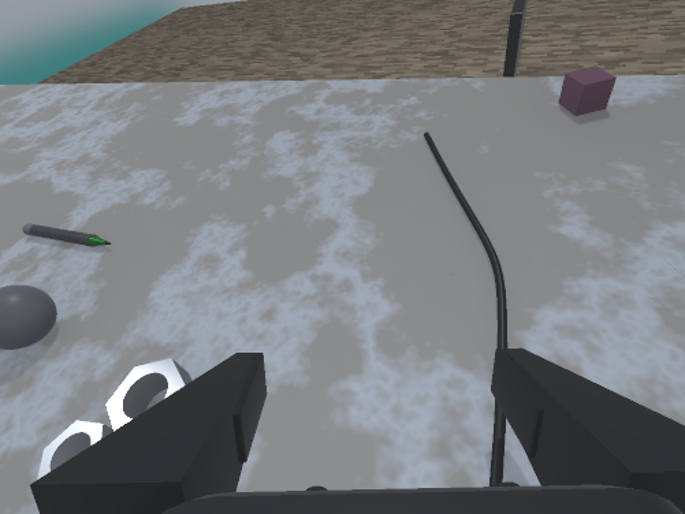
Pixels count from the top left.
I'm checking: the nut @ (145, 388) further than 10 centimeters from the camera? yes
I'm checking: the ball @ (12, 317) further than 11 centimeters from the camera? yes
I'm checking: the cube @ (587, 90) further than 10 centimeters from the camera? yes
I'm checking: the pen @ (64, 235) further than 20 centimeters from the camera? yes
